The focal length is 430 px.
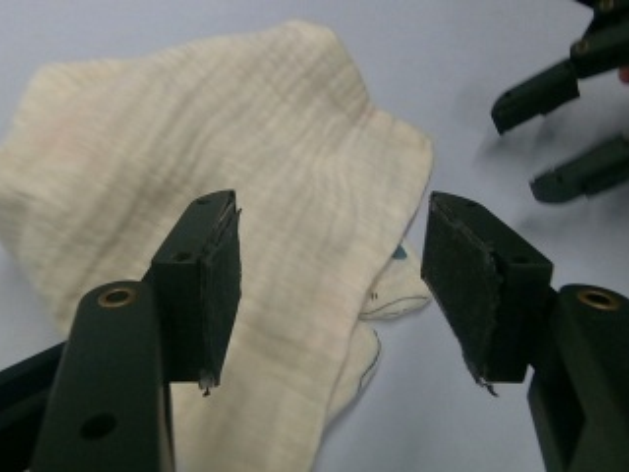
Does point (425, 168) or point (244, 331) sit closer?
point (244, 331)

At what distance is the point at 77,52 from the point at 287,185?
14.3 cm

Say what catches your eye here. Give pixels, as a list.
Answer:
- cloth (181,148)

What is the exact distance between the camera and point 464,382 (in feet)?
0.595

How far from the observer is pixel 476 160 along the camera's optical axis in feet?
0.775

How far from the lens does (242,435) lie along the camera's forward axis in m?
0.161

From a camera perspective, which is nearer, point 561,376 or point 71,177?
point 561,376

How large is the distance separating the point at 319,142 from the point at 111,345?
181mm

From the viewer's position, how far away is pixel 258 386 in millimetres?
170

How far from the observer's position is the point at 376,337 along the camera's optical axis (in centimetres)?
18.4

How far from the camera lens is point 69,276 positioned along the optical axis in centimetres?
15.8

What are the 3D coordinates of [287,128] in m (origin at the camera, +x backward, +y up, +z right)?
(-0.227, 0.057, -0.014)

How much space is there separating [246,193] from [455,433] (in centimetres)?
13.8

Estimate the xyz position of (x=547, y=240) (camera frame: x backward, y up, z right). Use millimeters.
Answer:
(-218, -3, 118)

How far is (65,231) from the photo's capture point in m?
0.154

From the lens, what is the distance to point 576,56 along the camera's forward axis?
0.214 metres

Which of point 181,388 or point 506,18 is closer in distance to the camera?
point 181,388

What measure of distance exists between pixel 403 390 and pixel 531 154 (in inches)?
6.09
